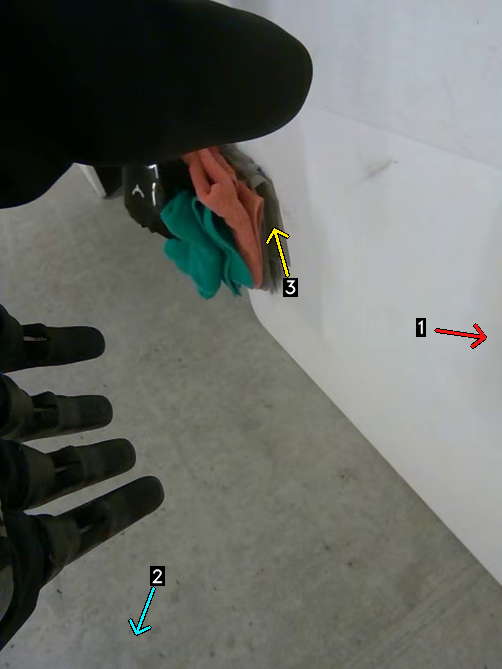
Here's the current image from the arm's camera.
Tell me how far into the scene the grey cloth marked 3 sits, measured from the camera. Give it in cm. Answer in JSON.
{"answer_cm": 62.5}

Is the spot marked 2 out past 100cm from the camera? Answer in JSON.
{"answer": false}

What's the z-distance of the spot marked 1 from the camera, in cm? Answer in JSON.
{"answer_cm": 35.0}

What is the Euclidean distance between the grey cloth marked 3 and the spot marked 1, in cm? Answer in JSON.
{"answer_cm": 36.0}

